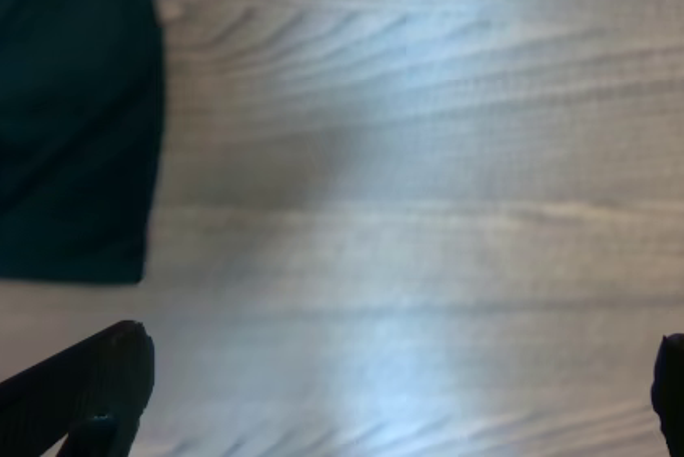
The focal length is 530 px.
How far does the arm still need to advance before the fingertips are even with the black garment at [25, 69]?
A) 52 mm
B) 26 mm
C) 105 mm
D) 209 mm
D
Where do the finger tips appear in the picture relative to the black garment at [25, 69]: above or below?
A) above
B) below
B
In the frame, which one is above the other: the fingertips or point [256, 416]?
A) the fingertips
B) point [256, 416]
A
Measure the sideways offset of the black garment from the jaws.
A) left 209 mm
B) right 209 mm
A
